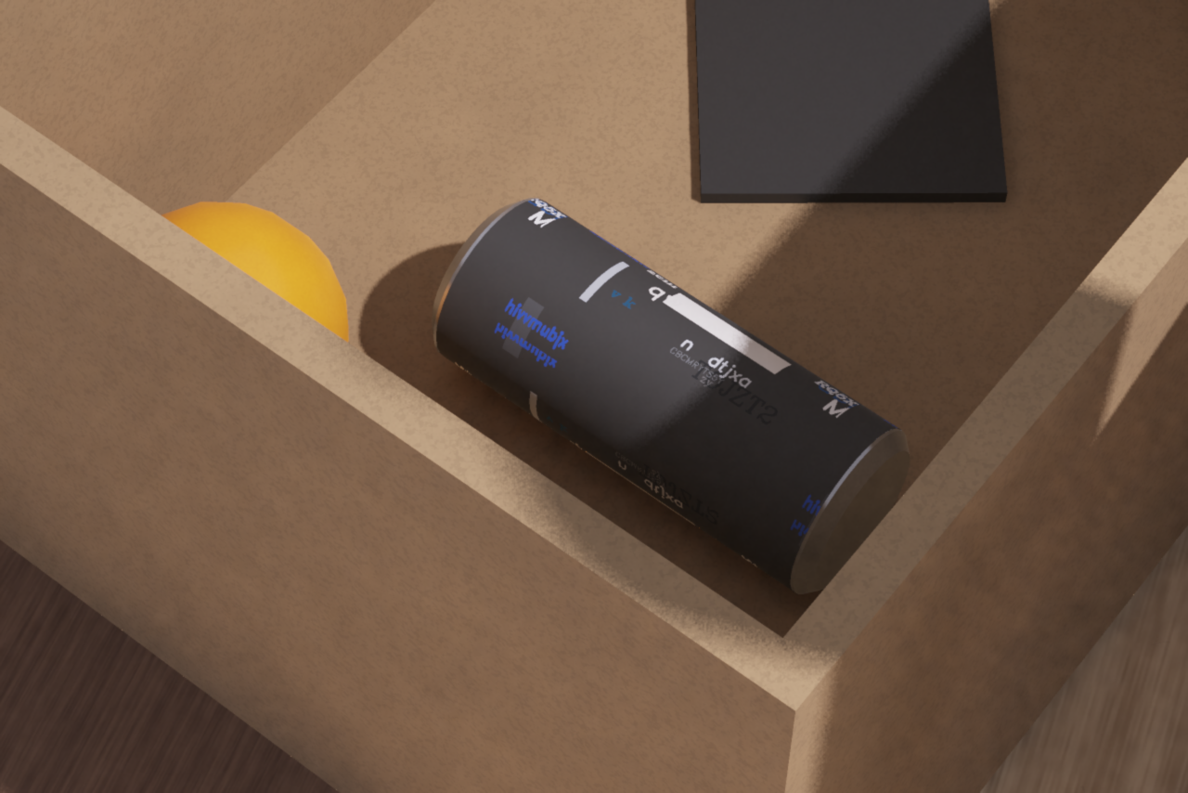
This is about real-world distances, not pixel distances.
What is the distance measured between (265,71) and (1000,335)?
0.754 feet

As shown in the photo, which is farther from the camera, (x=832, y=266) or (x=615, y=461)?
(x=832, y=266)

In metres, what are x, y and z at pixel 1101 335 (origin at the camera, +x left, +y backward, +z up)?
(-0.105, -0.625, 0.013)

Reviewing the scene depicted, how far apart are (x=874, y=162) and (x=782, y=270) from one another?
0.153ft

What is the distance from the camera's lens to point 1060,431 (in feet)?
2.097

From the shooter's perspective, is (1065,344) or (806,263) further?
(806,263)

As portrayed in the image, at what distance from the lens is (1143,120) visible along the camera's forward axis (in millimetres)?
927

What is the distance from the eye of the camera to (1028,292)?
0.892 meters

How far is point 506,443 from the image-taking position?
86.4 cm

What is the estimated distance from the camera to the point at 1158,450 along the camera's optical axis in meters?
0.750

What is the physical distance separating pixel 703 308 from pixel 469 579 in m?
0.211

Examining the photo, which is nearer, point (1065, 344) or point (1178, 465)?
point (1065, 344)

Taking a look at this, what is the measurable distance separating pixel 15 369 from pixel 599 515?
19.9 centimetres

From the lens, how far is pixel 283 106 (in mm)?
907

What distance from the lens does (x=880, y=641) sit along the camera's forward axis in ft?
1.990

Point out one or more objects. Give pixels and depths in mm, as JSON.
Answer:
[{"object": "can", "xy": [669, 393], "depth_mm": 814}]

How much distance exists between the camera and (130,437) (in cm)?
71.8

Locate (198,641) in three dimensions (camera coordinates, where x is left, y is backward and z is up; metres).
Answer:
(0.105, -0.796, -0.065)
